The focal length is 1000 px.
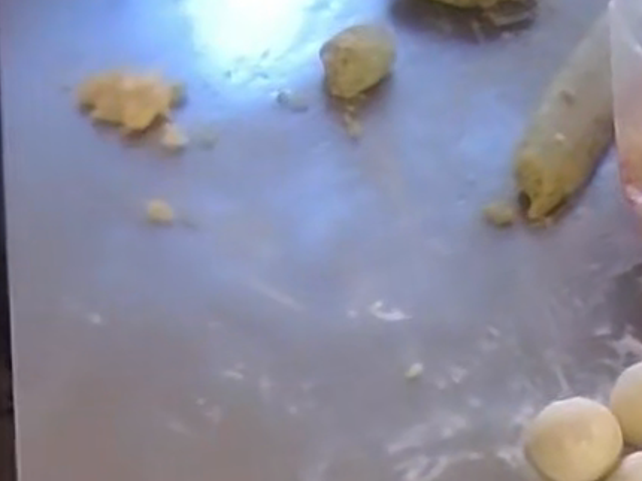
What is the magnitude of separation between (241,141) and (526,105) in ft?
0.619

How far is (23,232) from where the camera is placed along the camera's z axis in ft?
1.923

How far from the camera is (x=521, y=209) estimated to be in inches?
23.98

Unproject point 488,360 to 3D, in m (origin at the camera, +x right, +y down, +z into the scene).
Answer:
(0.094, 0.067, 0.549)

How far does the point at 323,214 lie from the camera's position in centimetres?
61.7

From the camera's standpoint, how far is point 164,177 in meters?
0.627

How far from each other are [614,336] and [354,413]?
155 millimetres

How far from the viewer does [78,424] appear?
20.39 inches

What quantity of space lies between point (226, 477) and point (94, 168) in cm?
22.6

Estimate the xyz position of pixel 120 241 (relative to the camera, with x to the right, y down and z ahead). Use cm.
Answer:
(-11.6, 0.0, 59.2)

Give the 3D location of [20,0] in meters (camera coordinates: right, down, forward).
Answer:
(-0.210, -0.168, 0.716)

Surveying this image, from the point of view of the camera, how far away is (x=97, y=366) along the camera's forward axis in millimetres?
537

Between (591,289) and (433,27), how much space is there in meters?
0.247

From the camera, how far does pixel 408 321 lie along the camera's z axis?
1.852 feet

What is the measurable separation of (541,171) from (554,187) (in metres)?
0.013

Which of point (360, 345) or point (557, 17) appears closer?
point (360, 345)

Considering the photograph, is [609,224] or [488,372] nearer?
[488,372]

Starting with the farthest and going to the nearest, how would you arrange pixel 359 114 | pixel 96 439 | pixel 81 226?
pixel 359 114 → pixel 81 226 → pixel 96 439

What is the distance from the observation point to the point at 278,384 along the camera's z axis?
0.537 meters

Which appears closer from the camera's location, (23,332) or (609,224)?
(23,332)

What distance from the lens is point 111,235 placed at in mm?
594

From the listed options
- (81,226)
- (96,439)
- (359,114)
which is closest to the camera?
(96,439)

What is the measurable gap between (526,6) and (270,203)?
0.823 ft
